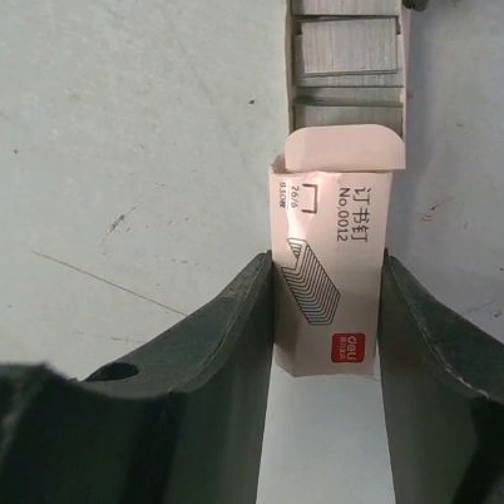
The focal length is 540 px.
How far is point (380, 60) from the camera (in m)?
0.126
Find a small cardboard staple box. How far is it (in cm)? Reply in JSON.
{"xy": [331, 177], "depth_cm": 12.4}
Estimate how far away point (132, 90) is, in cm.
14.0
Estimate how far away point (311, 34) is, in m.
0.125
